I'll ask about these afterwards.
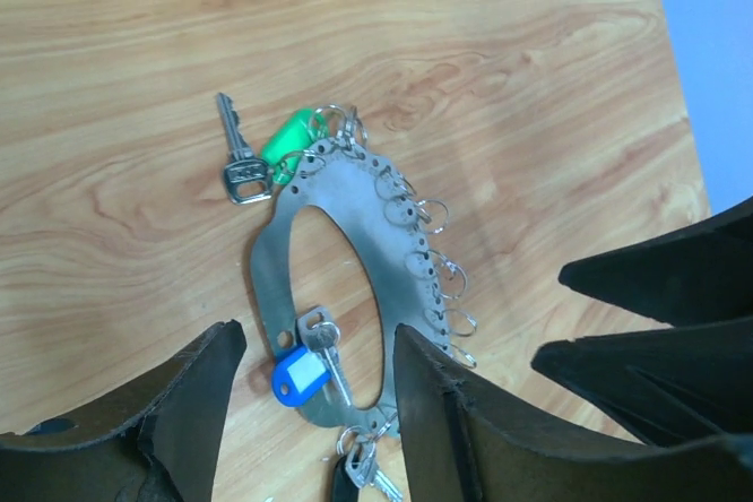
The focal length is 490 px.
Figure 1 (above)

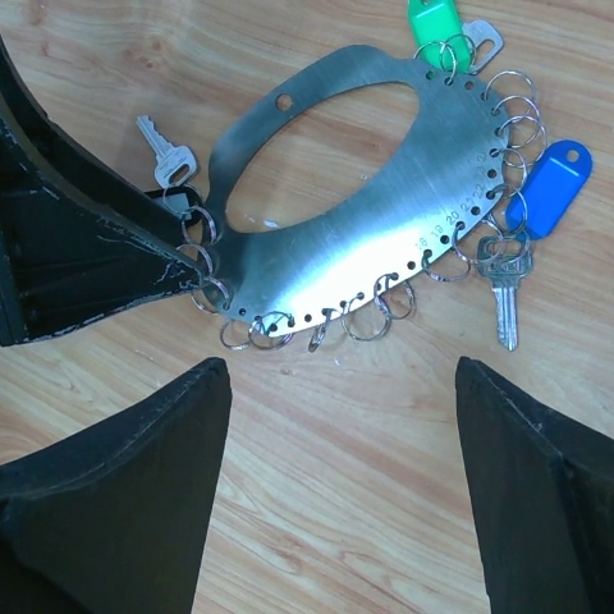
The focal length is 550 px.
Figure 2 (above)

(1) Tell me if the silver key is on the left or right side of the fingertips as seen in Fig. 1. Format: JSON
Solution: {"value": "left"}
